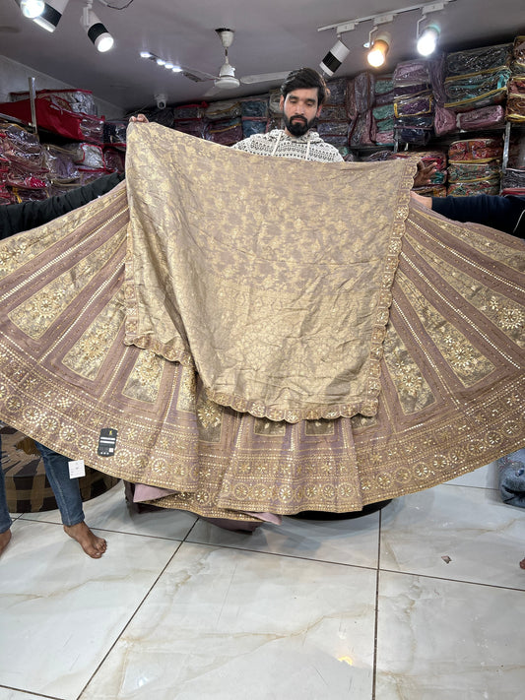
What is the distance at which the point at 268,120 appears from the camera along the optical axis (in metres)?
5.04

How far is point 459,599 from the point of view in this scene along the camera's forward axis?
1469mm

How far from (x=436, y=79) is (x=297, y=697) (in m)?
4.44

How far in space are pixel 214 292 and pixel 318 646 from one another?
1071 millimetres

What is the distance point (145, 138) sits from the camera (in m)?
1.57

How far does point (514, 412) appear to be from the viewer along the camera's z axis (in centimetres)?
142

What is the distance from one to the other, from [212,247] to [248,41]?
10.4 ft

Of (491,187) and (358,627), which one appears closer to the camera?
(358,627)

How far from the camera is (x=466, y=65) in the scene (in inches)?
152

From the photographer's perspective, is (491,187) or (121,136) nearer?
(491,187)

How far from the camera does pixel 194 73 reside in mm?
4445

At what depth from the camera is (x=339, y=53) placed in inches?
148

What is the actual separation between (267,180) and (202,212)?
259mm

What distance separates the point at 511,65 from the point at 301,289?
3464 millimetres

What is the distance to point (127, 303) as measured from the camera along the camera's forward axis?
59.1 inches

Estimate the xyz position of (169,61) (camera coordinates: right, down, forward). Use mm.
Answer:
(-828, -2580, 4277)

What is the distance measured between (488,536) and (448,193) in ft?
10.9

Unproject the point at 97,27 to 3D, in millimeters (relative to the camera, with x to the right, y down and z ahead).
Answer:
(-1078, -2105, 3117)

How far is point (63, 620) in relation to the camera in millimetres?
1382

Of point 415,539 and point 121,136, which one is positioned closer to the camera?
point 415,539

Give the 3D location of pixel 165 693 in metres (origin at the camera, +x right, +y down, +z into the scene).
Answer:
(-0.23, 0.83, 1.16)

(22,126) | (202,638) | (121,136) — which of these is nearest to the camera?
(202,638)

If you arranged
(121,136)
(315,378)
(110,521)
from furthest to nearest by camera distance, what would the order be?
(121,136), (110,521), (315,378)
